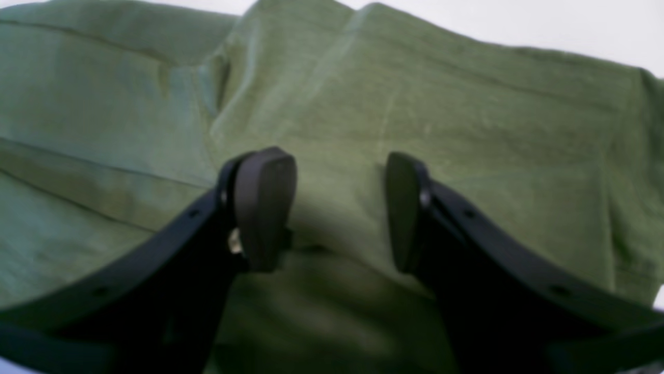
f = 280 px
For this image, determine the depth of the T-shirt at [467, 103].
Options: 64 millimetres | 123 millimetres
123 millimetres

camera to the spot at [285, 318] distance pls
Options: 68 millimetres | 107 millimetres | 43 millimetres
107 millimetres

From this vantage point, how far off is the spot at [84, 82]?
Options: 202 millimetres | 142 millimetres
142 millimetres

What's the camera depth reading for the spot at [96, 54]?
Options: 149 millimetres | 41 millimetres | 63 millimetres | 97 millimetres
149 millimetres

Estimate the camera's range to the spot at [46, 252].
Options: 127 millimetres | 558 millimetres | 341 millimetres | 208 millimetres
127 millimetres

